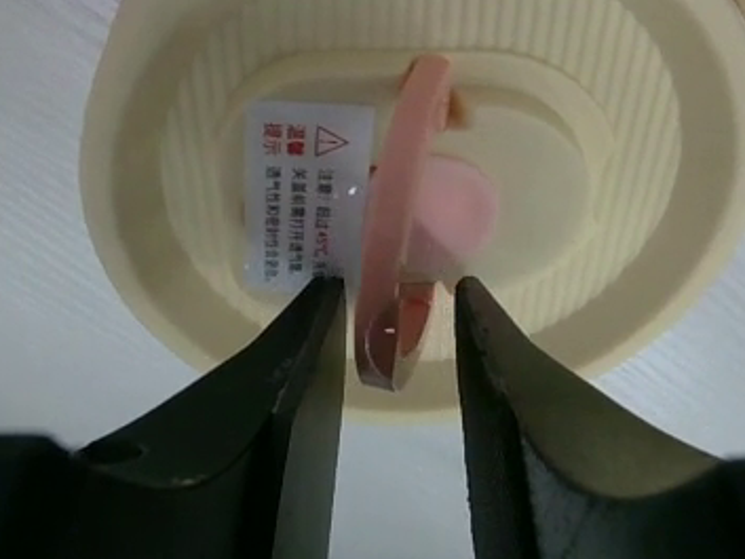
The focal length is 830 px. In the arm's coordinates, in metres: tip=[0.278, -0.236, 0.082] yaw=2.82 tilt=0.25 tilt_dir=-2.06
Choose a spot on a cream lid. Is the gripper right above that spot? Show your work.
Cream lid: pixel (547, 64)
Spot straight below the gripper: (393, 297)
Gap right in the image ≈ 0.024 m
Gap up in the image ≈ 0.044 m
Image right, in the arm's axes = (cos(yaw), sin(yaw)) = (cos(2.82), sin(2.82)) = (-0.949, 0.316)
Image up, in the arm's axes = (-sin(yaw), cos(yaw)) = (-0.316, -0.949)
Move = gap right × image right + gap up × image up = 0.024 × (-0.949, 0.316) + 0.044 × (-0.316, -0.949) = (-0.037, -0.034) m
New position = tip + move = (0.278, -0.236) + (-0.037, -0.034) = (0.241, -0.270) m
Distance to move = √((-0.037)² + (-0.034)²) = 0.050 m
Lined up (within 0.02 m)? 0.050 ≥ 0.02, so no
